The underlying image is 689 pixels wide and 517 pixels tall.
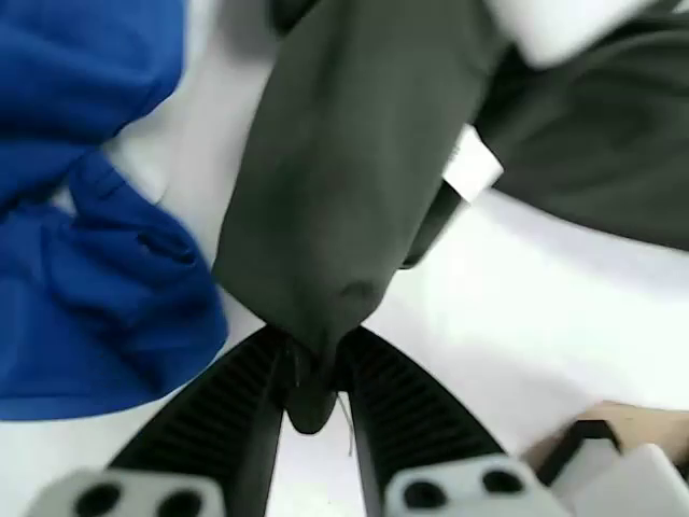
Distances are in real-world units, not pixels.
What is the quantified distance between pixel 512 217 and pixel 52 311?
0.624 feet

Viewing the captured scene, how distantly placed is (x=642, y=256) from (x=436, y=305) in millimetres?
80

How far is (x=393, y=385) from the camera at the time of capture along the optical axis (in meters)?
0.103

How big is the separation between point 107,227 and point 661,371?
23.3 cm

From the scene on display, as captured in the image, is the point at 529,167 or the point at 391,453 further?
the point at 529,167

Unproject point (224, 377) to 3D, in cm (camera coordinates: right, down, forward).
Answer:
(-2.6, 2.5, 10.4)

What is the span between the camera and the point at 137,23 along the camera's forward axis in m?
0.151

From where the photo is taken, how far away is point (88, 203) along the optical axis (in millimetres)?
196

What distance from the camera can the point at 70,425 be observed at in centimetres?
24.6

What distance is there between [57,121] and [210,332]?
0.324ft

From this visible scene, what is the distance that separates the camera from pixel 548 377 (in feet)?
0.675

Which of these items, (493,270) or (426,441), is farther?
(493,270)

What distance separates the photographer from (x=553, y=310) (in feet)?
0.647

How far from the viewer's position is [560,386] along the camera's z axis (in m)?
0.206

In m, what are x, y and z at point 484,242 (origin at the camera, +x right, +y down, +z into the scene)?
(0.056, -0.007, 0.192)

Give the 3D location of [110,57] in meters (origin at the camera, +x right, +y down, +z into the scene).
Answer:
(-0.072, -0.063, 0.151)

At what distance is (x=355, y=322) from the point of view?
0.131m

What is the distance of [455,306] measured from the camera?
201 mm

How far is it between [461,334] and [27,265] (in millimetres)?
182

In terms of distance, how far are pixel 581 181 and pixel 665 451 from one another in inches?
5.15

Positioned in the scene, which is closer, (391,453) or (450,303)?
(391,453)
